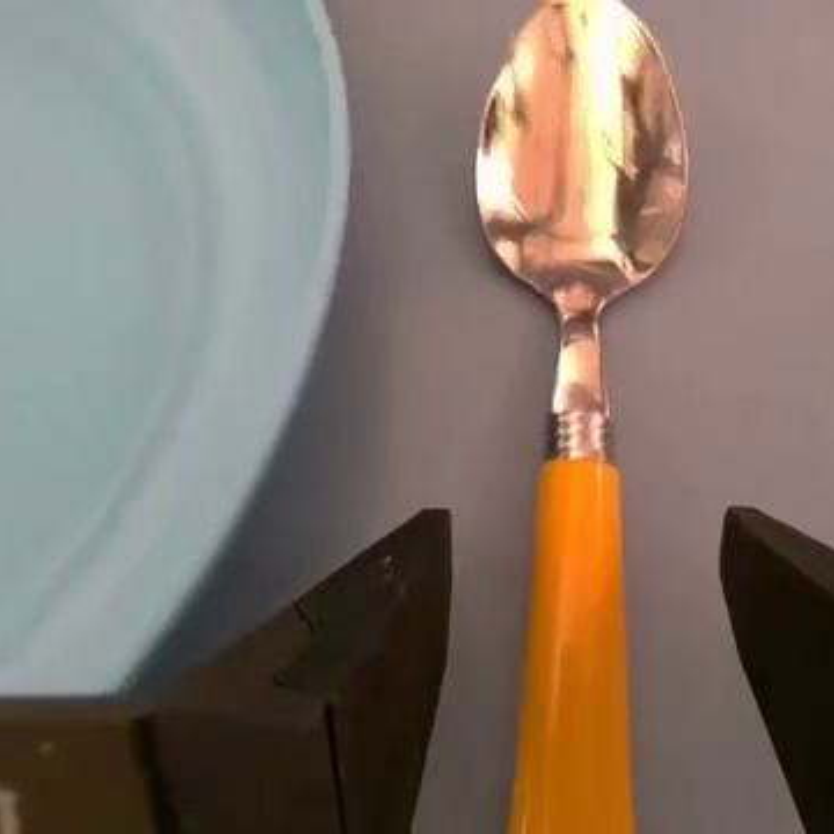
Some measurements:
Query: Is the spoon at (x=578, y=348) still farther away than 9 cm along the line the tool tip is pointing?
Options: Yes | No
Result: No
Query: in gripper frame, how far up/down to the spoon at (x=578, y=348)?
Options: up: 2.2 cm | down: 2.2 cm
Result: up: 2.2 cm
